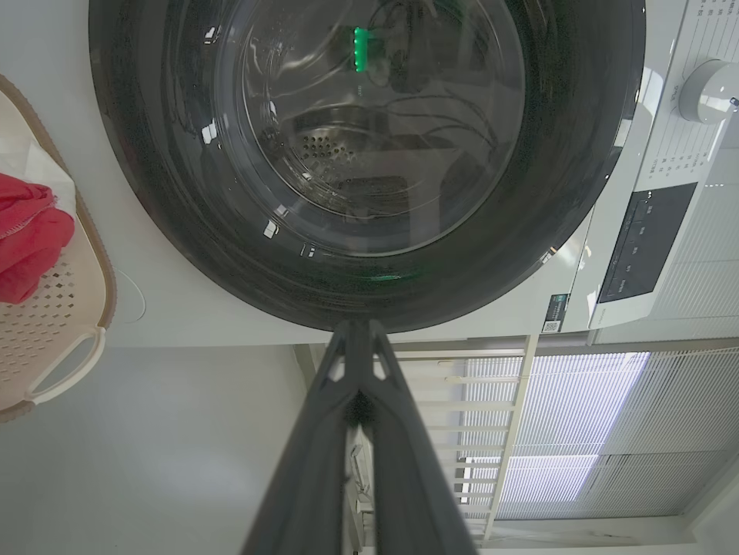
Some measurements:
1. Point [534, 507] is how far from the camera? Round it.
Roughly 8 ft.
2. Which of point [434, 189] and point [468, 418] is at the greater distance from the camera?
I'd go with point [468, 418].
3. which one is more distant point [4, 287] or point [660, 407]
It would be point [660, 407].
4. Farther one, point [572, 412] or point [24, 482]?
That would be point [572, 412].
